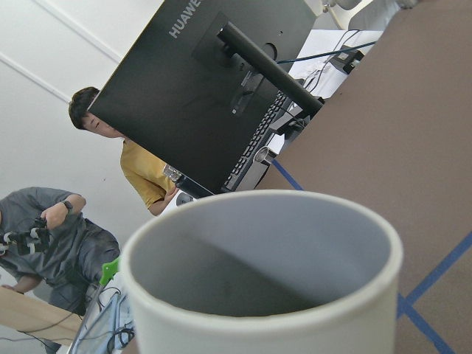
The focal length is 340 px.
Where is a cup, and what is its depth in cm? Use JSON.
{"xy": [253, 272], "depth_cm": 16.0}
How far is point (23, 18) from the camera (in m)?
2.06
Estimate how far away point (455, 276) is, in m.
0.32
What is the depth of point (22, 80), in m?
2.17
